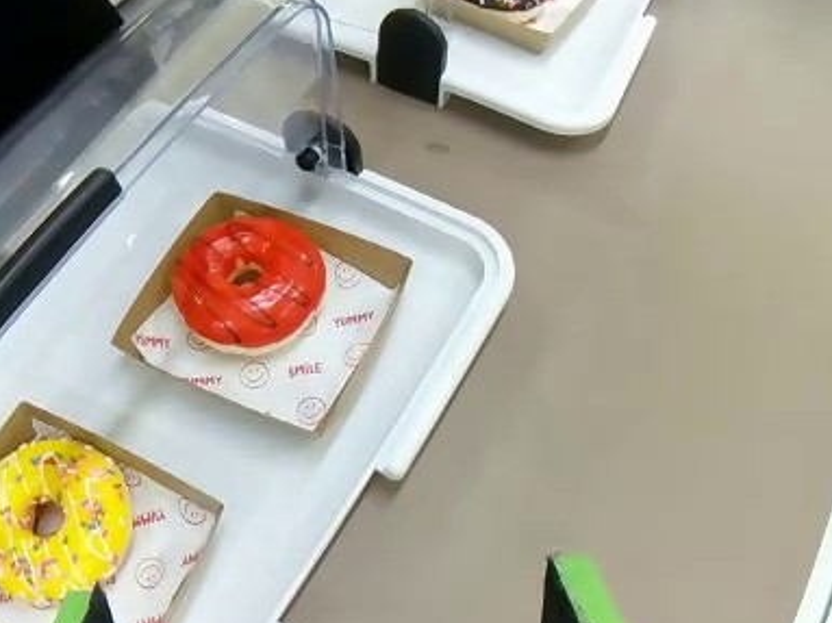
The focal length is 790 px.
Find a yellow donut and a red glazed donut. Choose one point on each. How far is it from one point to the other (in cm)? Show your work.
Yellow donut: at (72, 478), depth ≈ 41.2 cm
Red glazed donut: at (250, 278), depth ≈ 48.8 cm
Offset across the image ≈ 14.7 cm
Depth offset = 48.8 - 41.2 = 7.6 cm
Straight-line distance = sqrt(offset across the image^2 + depth offset^2) = sqrt(14.7^2 + 7.6^2) = 16.5 cm
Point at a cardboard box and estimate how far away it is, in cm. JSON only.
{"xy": [18, 430], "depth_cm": 44.1}
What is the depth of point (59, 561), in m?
0.393
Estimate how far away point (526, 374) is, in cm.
47.2
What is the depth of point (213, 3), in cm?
38.8
